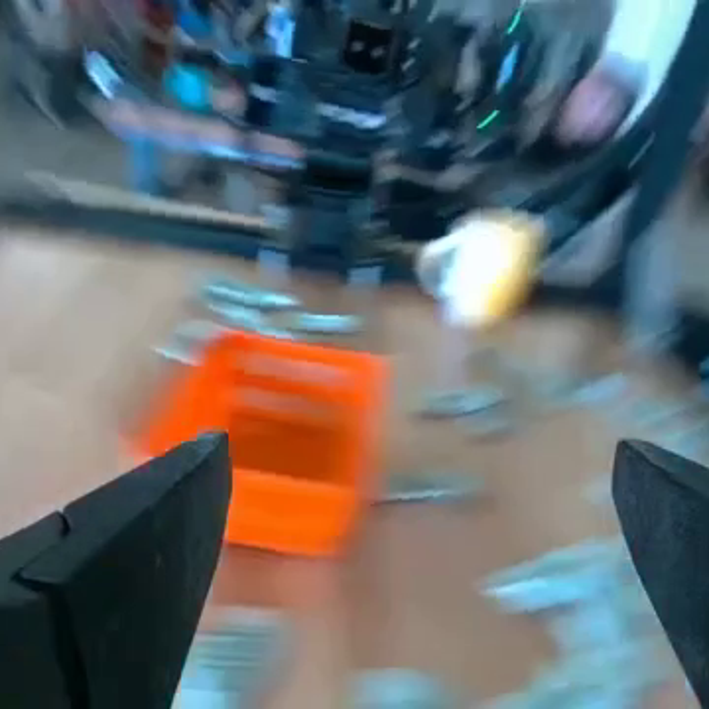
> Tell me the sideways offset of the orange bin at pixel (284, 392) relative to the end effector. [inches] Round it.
3 to the left
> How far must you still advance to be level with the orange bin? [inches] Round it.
12
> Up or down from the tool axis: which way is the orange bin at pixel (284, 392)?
down
